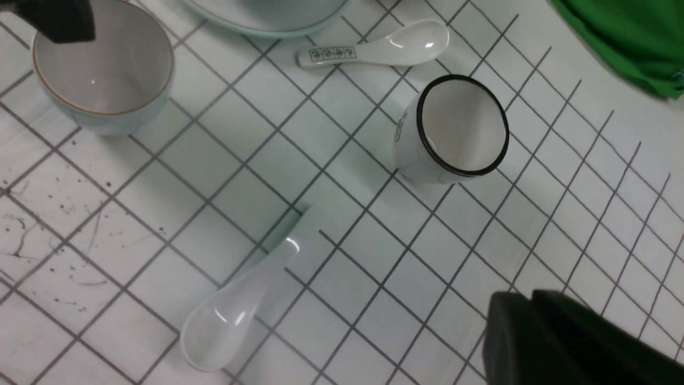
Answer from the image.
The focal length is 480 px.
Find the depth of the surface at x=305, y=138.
0.396 metres
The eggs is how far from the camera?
Not visible
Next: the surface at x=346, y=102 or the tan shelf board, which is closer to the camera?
Not visible
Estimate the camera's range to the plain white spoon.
0.341 metres
